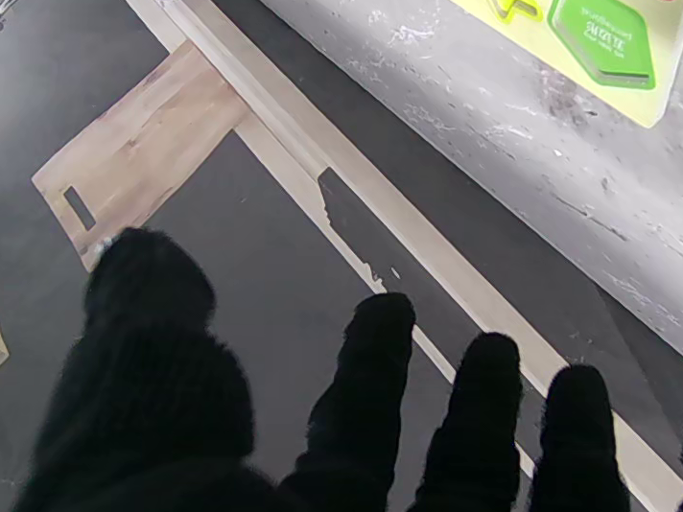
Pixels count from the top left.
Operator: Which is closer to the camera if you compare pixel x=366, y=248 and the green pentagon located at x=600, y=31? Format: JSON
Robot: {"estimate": "green pentagon located at x=600, y=31"}
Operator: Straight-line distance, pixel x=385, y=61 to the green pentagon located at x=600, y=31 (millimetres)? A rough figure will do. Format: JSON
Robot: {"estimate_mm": 231}
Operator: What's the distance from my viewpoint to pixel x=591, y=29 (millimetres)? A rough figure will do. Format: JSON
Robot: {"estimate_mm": 180}
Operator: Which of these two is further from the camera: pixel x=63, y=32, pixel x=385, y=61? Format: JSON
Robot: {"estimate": "pixel x=63, y=32"}
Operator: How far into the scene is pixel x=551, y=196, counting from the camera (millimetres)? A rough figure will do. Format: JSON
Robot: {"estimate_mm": 326}
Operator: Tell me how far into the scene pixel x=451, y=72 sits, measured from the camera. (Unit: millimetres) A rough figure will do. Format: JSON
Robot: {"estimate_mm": 308}
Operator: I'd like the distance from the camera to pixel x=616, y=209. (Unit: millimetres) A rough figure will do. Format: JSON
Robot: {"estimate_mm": 269}
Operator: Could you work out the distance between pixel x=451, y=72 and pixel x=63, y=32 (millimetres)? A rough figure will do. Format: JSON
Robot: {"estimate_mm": 660}
